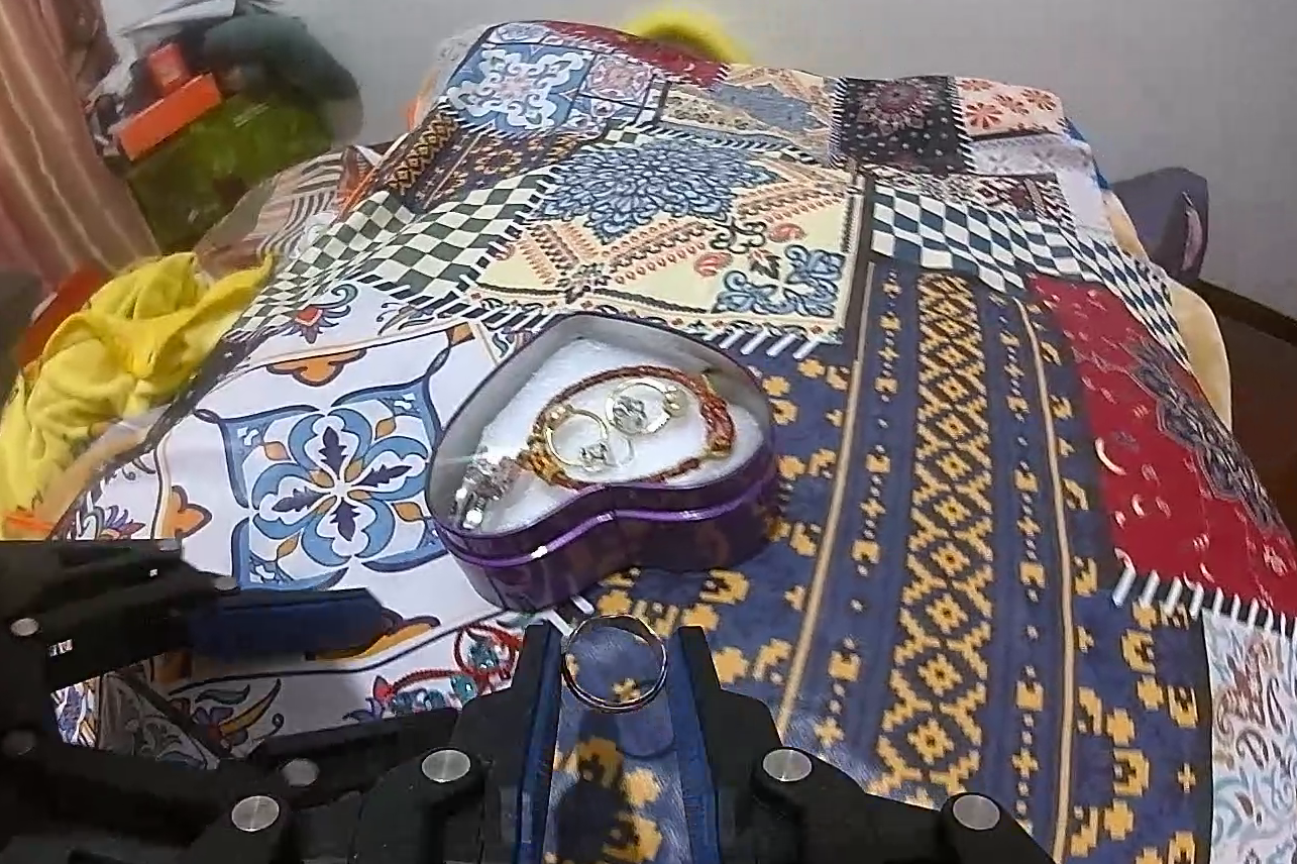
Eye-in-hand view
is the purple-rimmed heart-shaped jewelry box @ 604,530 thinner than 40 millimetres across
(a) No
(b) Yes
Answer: (a)
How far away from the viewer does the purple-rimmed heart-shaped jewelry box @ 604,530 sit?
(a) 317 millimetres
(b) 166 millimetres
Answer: (b)
